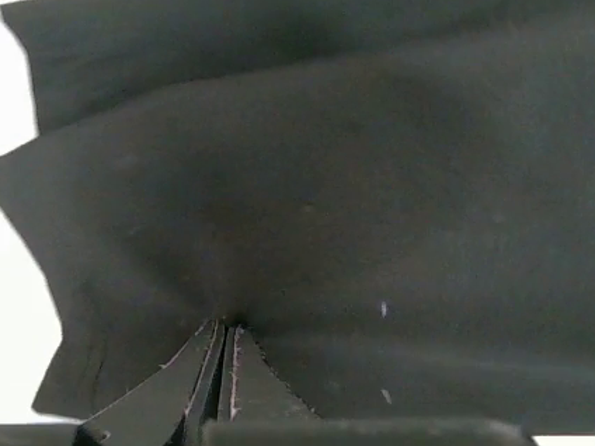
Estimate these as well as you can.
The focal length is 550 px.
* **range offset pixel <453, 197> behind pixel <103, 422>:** 6.4 centimetres
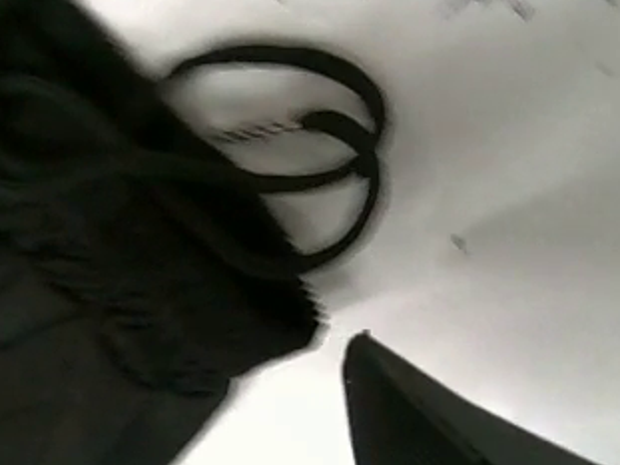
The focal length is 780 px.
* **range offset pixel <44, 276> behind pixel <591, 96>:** 3.8 centimetres
